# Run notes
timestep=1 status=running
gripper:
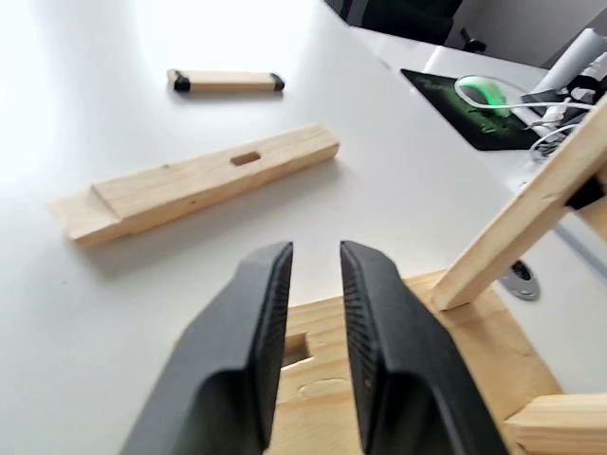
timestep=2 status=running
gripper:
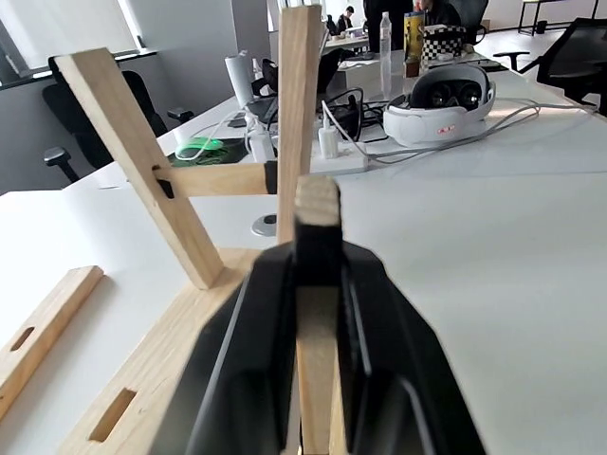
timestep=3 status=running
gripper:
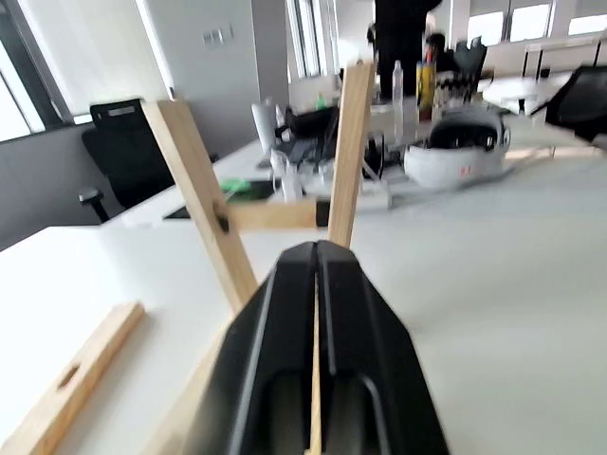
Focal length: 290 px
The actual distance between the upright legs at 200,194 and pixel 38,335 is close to 32.5 centimetres.
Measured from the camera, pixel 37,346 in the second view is 27.6 centimetres away.
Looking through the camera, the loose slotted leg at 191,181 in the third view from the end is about 21.2 centimetres away.
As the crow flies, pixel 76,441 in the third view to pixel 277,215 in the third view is 26.0 centimetres.
